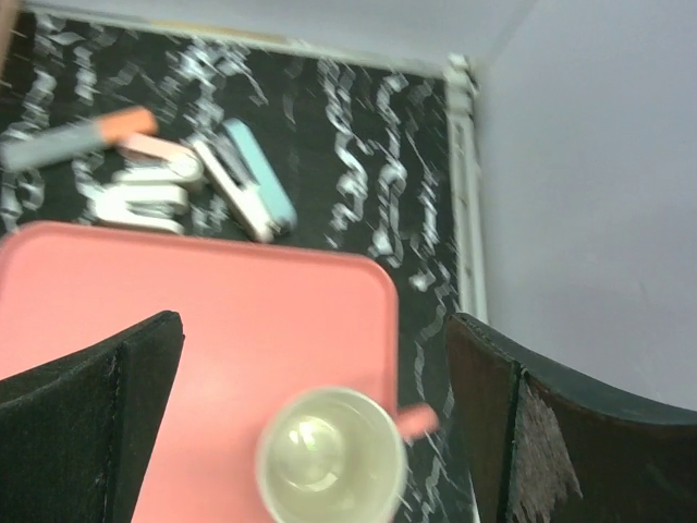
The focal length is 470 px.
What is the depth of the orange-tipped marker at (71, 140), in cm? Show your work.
Physical size ≈ 12.3 cm
Opposite edges: (0, 160), (154, 118)
Size in pixels = √((154 − 0)² + (160 − 118)²) = 160 px
Distance = focal length × physical size / size in pixels = 470 × 12.3 / 160 = 36.1 cm
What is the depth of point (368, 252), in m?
0.417
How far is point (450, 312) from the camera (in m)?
0.415
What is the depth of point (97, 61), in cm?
42.4
